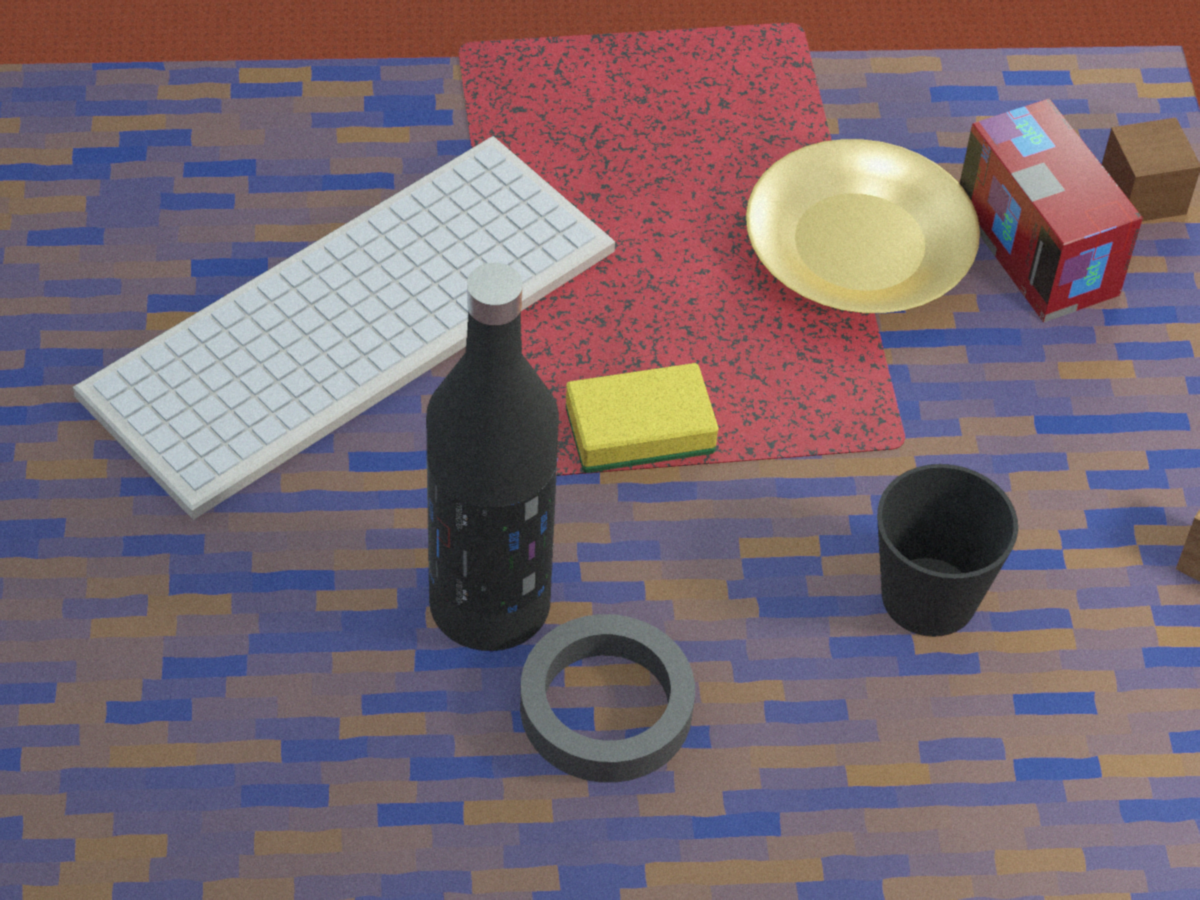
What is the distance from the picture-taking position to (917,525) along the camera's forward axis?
1.70 m

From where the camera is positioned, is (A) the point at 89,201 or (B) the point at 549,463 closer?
(B) the point at 549,463

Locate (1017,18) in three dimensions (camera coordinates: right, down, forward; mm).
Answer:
(484, -500, 3139)

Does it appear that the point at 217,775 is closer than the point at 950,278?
Yes

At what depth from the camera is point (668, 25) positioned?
3108mm

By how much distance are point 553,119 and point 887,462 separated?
1.231 ft

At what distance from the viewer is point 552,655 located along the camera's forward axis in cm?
164.2

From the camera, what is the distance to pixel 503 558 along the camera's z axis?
5.228ft

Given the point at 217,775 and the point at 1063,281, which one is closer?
the point at 217,775

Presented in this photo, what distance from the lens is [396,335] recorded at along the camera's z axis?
1801mm

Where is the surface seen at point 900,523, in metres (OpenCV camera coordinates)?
(0.187, 0.046, 1.690)

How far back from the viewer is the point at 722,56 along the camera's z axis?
1996 millimetres

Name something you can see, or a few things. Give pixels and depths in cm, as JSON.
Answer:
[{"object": "cube", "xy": [1153, 167], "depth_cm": 187.9}]

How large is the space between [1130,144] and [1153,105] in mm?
107

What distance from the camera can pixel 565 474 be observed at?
1755mm

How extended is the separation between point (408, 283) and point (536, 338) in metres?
0.09

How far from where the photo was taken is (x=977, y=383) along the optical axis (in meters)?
1.82

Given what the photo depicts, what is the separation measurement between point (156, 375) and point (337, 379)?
4.66 inches
